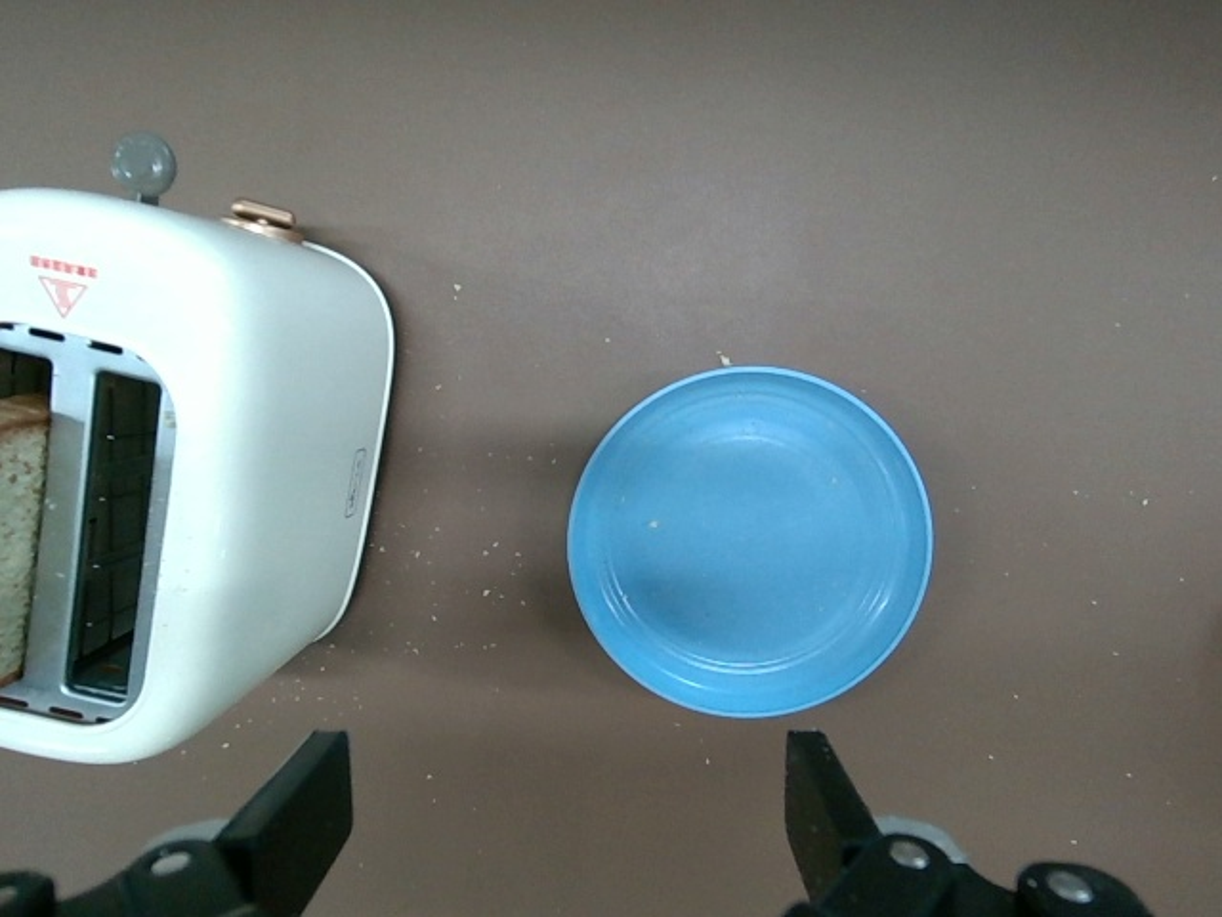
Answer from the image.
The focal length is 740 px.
### If the white toaster gets towed away from the middle of the image, which side goes first, right or left?
A: left B: right
A

### With 12 o'clock as straight ahead, which is closer to the direction of the white toaster for a viewer at the camera looking where it looks: 3 o'clock or 9 o'clock?
A: 3 o'clock B: 9 o'clock
B

